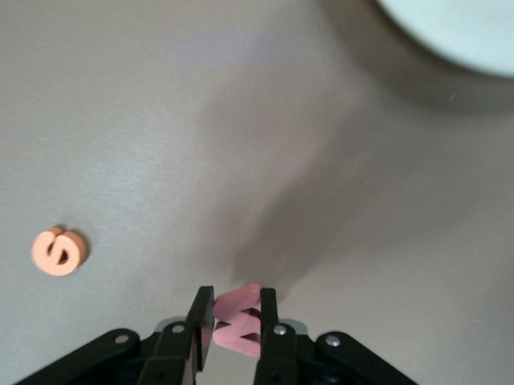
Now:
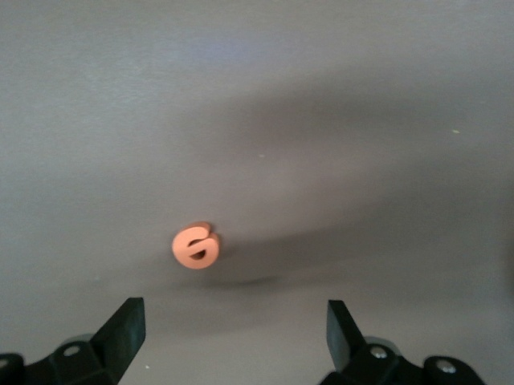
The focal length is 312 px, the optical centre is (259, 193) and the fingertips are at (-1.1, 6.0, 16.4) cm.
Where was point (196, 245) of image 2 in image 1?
[55, 248]
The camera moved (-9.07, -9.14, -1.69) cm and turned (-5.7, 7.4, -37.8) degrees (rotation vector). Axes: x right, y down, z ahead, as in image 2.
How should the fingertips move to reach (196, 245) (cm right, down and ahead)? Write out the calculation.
In image 1: (55, 248)
Lens distortion: small
Corrected for the turn = (55, 248) rotated by (5.7, -7.4, 37.8) degrees = (13, 58)
Disparity in y = 58 − 245 = -187 px
Pixels from centre = 58 − 193 = -135 px
Depth = (focal length × move down − pixels from centre × move ahead) / disparity = (312 × (-9.14) − (-135) × (-1.69)) / (-187) = (-2851.68 − 228.15) / (-187) = -3079.83 / (-187) = 16.5 cm
Right of the camera = (x − centre x) × depth / focal length = (196 − 259) × 16.5 / 312 = -3.3 cm
Down from the camera = (y − centre y) × depth / focal length = (245 − 193) × 16.5 / 312 = 2.8 cm
Offset = (right, down, depth) − fingertips = (-3.3, 2.8, 16.5) − (-1.1, 6.0, 16.4) = (-2.2, -3.2, 0.1) cm
Is that point where the fingertips would close? no
